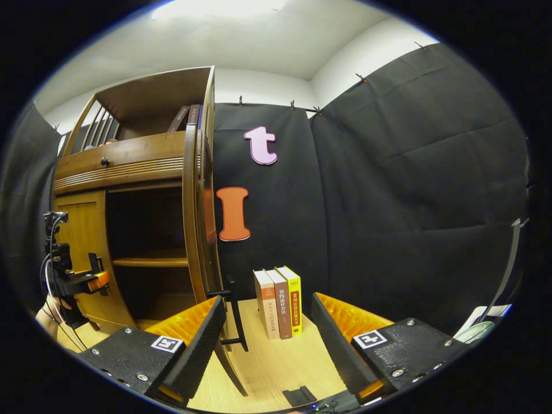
- depth from camera for the spot at [360, 89]
Measure in millimetres.
- Looks like 854 mm.
- depth from camera for the spot at [271, 97]
Measure in millimetres.
- Looks like 1793 mm.
- depth from camera for the spot at [307, 255]
Measure in millimetres.
- Looks like 1071 mm.
- depth from camera for the spot at [305, 286]
Measure in millimetres.
- Looks like 1037 mm.
- depth from camera for the spot at [228, 78]
Measure in millimetres.
- Looks like 1697 mm.
- depth from camera for the spot at [353, 316]
Measure in millimetres.
- Looks like 94 mm.
- Checking: how far is the spot at [253, 178] from my camera right now? Measure in millimetres.
- 1067 mm, roughly.
